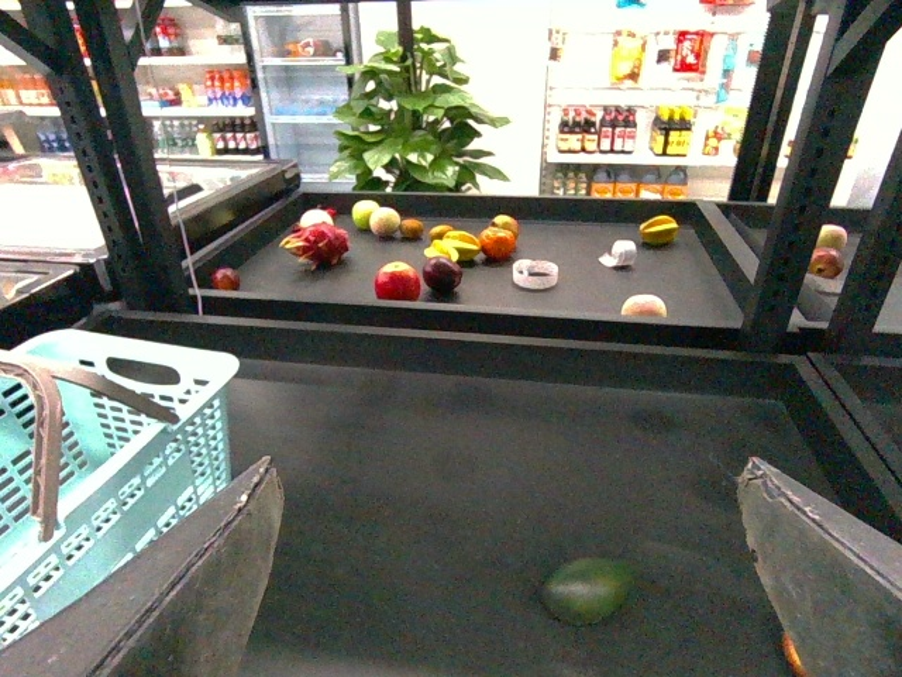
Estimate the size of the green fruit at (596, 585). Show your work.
Real size ~ 9.5 cm
Endpoints: (547, 610), (631, 568)
Apparent size = sqrt((631 - 547)**2 + (610 - 568)**2) = 94 px
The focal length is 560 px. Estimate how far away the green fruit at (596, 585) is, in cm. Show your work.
Distance = focal length * real size / apparent size = 560 * 9.5 / 94 = 56.6 cm
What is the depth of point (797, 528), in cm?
8.3
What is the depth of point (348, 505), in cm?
68.1
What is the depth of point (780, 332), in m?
0.814
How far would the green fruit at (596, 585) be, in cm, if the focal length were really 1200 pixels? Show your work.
Distance = focal length * real size / apparent size = 1200 * 9.5 / 94 = 121.3 cm
